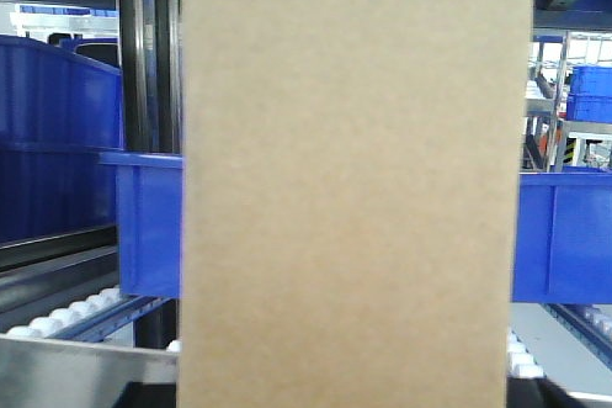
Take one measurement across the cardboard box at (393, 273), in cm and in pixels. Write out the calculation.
True size ~ 4.6 cm
Opposite edges: (184, 271), (512, 275)
Size in the image = sqrt((512 - 184)**2 + (275 - 271)**2) = 328 px
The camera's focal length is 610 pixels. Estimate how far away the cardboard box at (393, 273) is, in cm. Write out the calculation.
Depth = focal length * true size / size in the image = 610 * 4.6 / 328 = 8.6 cm
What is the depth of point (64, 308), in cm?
73.0
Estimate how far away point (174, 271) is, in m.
0.713
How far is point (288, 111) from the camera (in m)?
0.081
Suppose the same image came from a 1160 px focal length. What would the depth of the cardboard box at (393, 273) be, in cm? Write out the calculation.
Depth = focal length * true size / size in the image = 1160 * 4.6 / 328 = 16.3 cm
